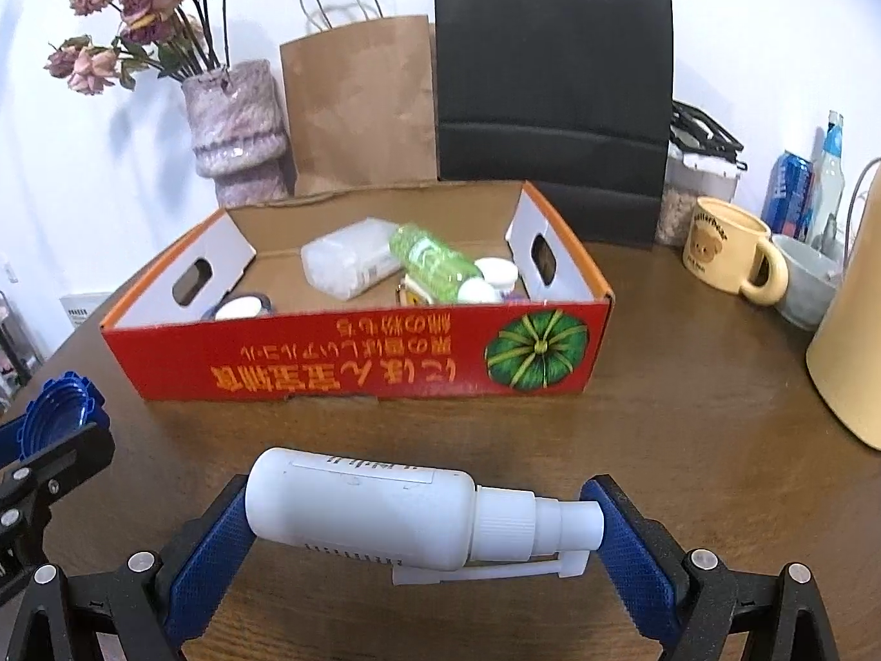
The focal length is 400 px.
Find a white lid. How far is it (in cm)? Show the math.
Position in the image: (477, 289)
Opposite edges: (458, 291), (497, 291)
Size in pixels = 497 − 458 = 39 px
Real size ≈ 2.3 cm
Depth = focal length × real size / size in pixels = 400 × 2.3 / 39 = 23.6 cm
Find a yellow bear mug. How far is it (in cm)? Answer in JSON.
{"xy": [727, 243], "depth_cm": 29.3}
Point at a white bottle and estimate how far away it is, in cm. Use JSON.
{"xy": [416, 520], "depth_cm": 8.8}
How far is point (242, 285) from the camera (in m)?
0.36
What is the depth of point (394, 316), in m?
0.19
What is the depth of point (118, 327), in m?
0.22
